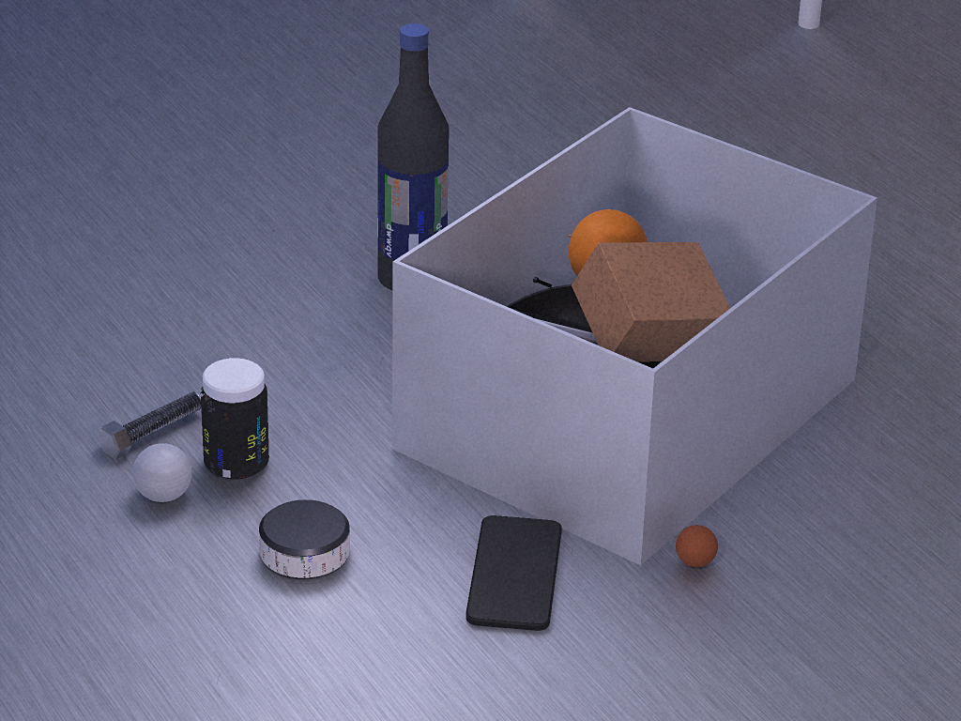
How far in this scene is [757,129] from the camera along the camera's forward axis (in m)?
3.174

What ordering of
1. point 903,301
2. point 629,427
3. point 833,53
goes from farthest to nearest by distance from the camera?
point 833,53
point 903,301
point 629,427

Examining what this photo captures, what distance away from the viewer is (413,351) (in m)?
2.520

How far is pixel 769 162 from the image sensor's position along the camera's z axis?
2.662m

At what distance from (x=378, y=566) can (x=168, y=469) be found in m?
0.225

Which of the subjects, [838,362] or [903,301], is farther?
[903,301]

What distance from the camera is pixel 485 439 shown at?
2.512m

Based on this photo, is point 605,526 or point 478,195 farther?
point 478,195

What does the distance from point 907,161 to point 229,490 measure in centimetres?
101.8

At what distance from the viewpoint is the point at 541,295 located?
2.627m

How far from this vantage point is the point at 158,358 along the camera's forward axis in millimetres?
2730

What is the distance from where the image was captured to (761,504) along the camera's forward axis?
2540mm

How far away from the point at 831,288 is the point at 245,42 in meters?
1.044

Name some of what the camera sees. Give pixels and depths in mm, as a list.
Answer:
- ball (696,545): 2431 mm
- box (648,297): 2462 mm

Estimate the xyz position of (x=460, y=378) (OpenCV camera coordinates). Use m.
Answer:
(-0.019, 0.018, 2.496)

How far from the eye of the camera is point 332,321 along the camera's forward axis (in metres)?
2.795

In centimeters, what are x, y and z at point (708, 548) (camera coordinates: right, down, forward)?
(21.3, 17.6, 243.3)

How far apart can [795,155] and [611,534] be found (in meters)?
0.817
